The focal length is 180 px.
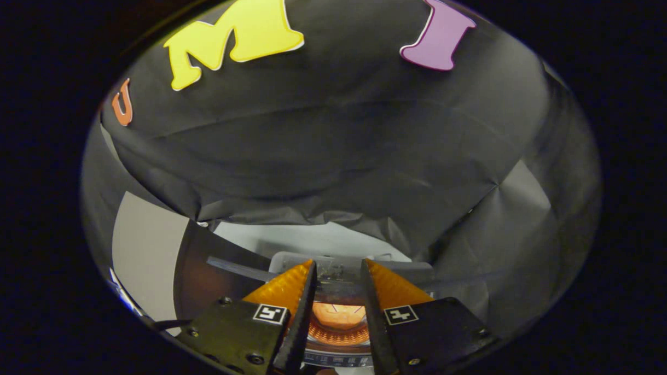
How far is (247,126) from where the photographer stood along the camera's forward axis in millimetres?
389

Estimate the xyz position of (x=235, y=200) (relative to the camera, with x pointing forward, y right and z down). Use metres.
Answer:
(0.763, -0.479, 0.067)

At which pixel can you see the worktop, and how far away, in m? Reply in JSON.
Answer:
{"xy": [295, 237], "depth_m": 0.753}

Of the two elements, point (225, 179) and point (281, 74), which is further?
point (225, 179)

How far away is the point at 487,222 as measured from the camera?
0.401m

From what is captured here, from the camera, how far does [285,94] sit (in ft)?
1.003

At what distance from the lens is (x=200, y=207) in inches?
33.89

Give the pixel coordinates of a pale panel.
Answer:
[144,251]

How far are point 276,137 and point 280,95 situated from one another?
0.143 metres

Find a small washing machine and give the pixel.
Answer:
[338,316]

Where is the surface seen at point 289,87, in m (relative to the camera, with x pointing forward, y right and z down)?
(0.293, -0.091, -0.231)

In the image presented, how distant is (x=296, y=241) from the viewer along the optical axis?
742 mm

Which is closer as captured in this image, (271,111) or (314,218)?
(271,111)

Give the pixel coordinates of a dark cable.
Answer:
(166, 323)

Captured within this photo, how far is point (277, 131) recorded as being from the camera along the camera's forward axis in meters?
0.407

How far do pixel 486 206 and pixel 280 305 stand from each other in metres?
0.640

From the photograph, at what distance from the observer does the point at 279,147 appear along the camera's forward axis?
1.519ft

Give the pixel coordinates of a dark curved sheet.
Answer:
[207, 273]

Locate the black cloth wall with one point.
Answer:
[481,256]

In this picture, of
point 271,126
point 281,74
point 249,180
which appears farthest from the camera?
point 249,180

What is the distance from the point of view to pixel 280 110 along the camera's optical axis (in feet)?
1.131

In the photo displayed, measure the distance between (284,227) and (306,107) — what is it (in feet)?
2.076

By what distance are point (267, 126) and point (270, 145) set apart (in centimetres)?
7.5
